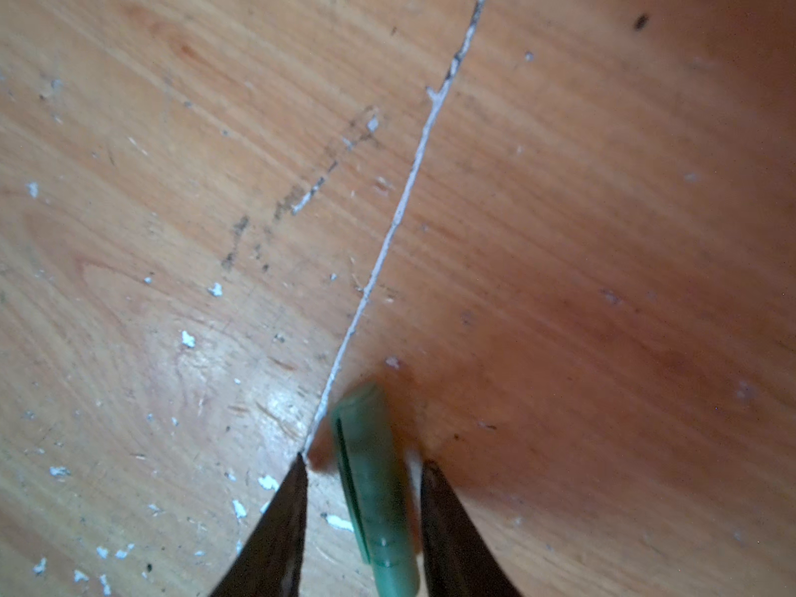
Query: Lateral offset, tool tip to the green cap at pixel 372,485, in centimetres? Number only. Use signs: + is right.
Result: 0.3
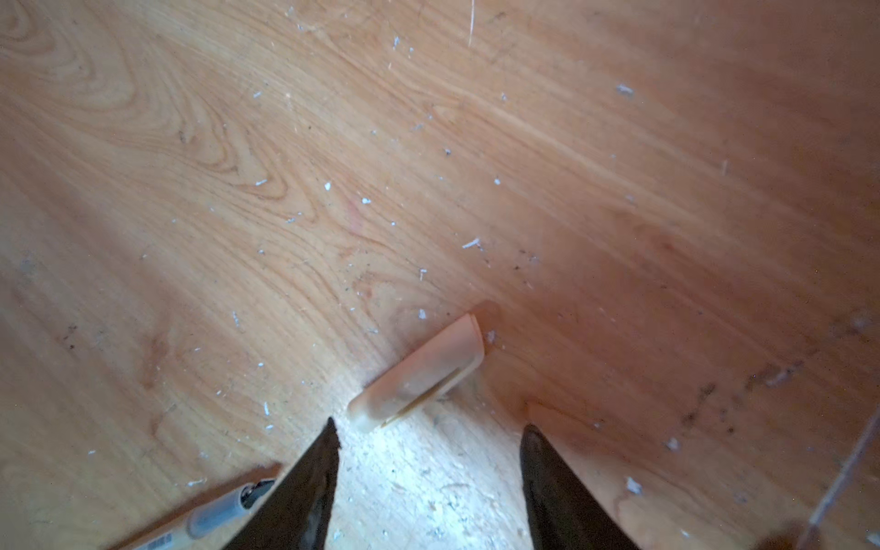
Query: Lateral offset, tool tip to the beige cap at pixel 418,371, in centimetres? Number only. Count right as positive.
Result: -0.3
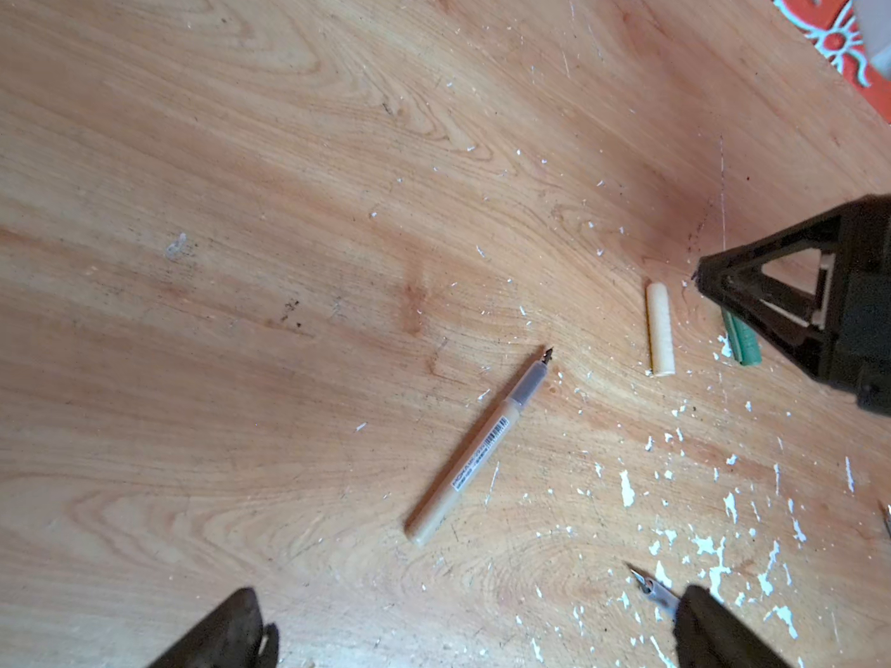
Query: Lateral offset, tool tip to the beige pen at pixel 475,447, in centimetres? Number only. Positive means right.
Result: 0.6
